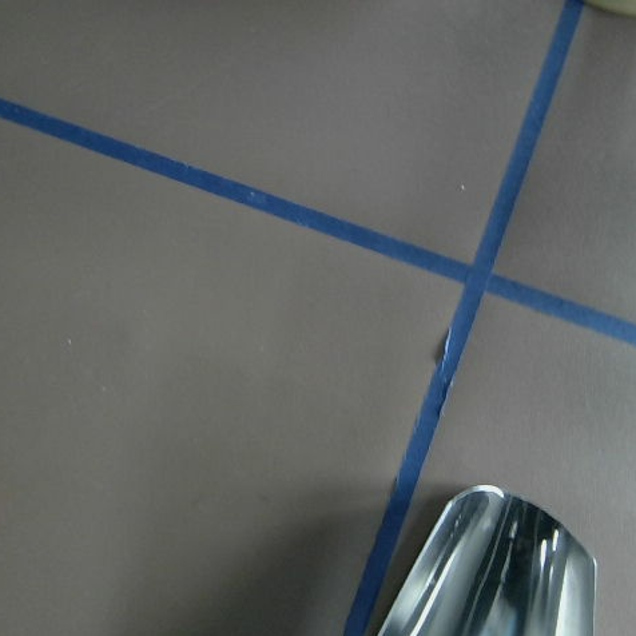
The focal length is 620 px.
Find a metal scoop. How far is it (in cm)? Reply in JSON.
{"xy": [501, 573], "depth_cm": 27.4}
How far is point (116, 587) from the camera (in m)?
0.300
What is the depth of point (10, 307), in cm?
31.8
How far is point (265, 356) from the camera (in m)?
0.310
